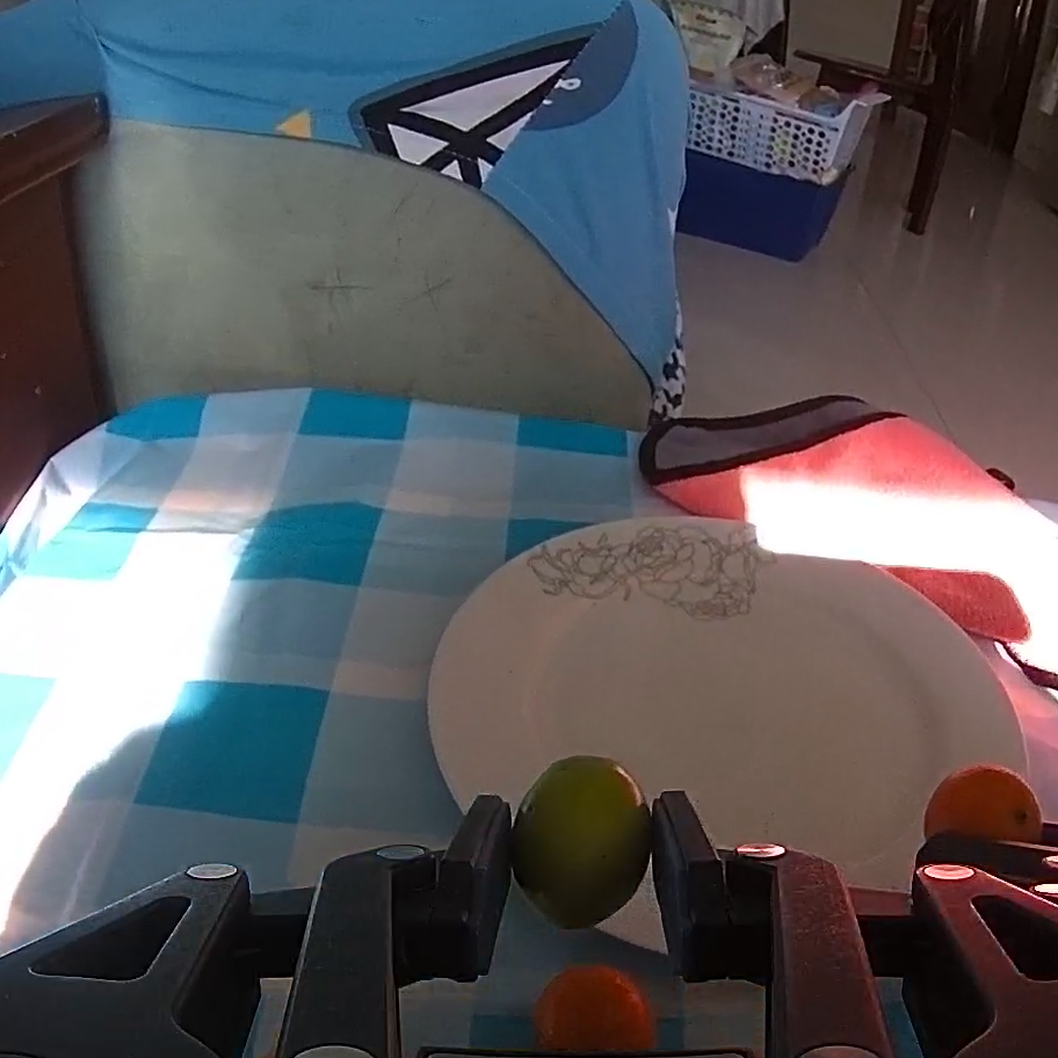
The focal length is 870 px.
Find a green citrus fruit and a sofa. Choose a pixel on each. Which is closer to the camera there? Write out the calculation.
Green citrus fruit: pixel (585, 839), depth ≈ 13.5 cm
Sofa: pixel (356, 270), depth ≈ 39.7 cm
Depths: 13.5 < 39.7
Closer: green citrus fruit
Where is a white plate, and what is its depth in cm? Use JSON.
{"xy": [762, 688], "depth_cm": 30.1}
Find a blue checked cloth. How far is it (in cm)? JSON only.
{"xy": [147, 723], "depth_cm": 26.8}
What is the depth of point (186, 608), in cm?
31.4
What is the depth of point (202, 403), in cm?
41.4
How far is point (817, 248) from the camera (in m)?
1.778
